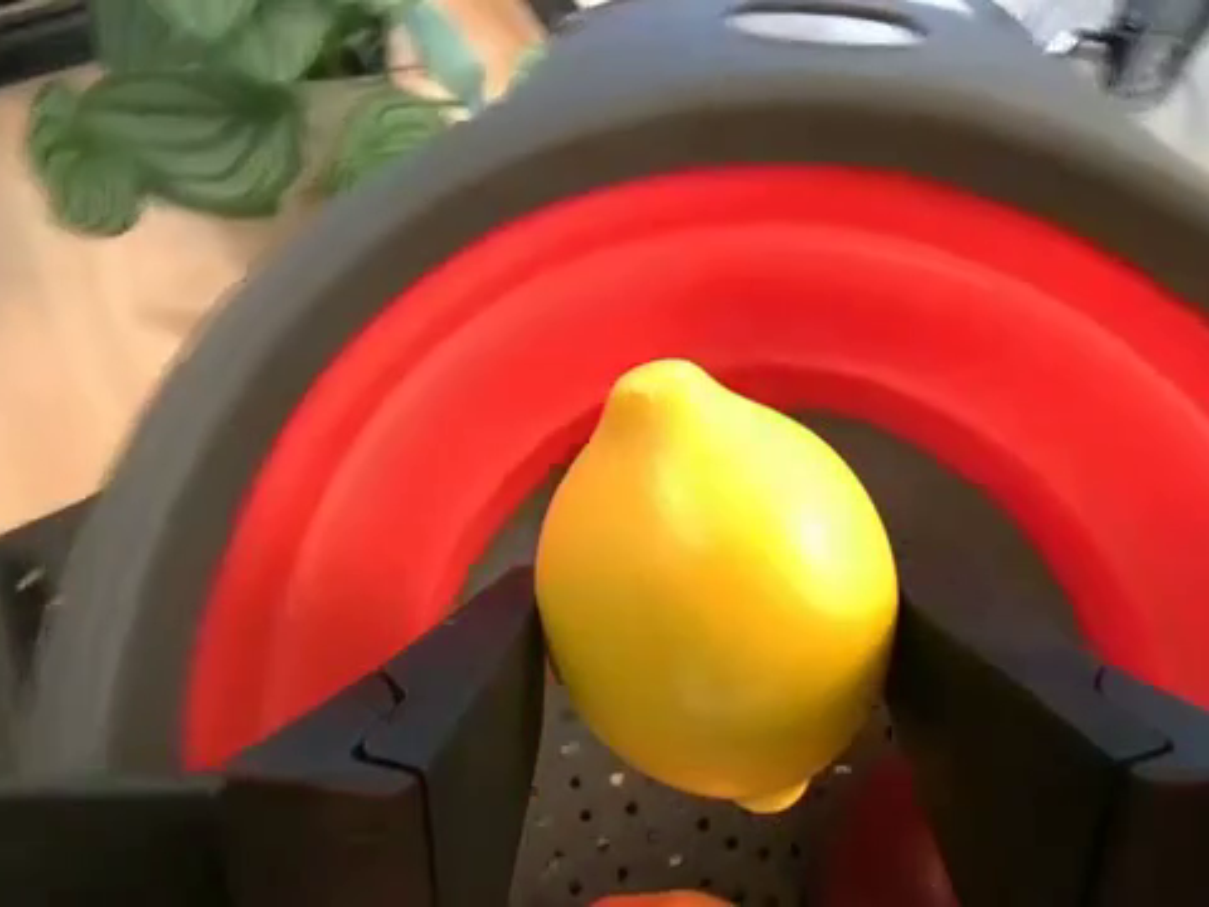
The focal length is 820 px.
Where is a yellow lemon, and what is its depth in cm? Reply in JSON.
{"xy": [716, 575], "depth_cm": 8.4}
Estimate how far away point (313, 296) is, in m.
0.12
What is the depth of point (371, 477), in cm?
13.0
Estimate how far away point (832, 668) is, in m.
0.09
